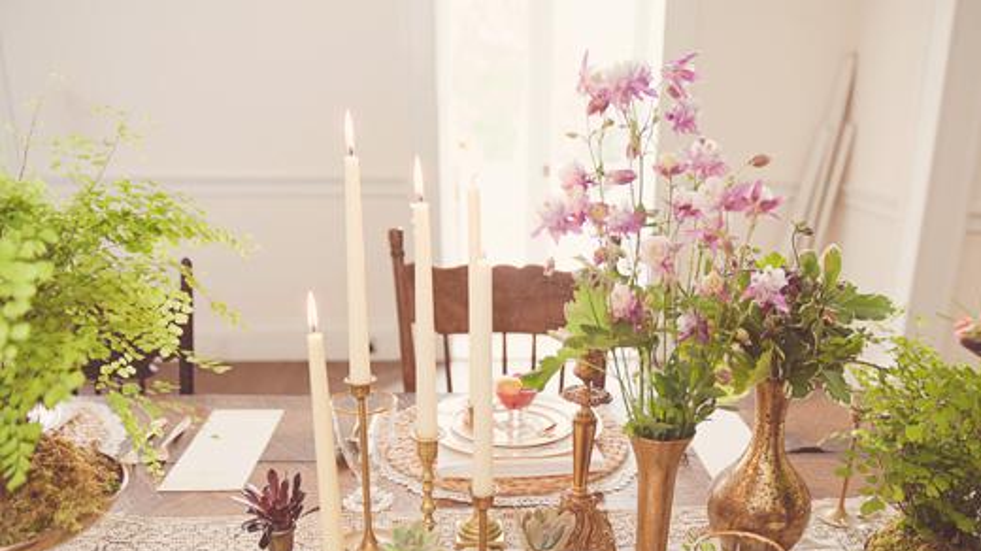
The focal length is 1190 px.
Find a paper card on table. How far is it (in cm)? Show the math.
Pixel: (223, 451)
Edges: (159, 491), (282, 410)
Size in the image = √((282 - 159)² + (491 - 410)²) = 147 px
Real size ≈ 18.0 cm
Distance from the camera = focal length · real size / size in the image = 1190 · 18.0 / 147 = 145.7 cm
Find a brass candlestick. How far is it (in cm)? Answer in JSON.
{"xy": [580, 493], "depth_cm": 124.7}
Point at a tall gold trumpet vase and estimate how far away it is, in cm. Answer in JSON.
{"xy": [651, 534], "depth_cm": 114.8}
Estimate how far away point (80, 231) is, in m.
1.052
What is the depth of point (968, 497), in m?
1.119
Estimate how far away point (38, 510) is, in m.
1.069
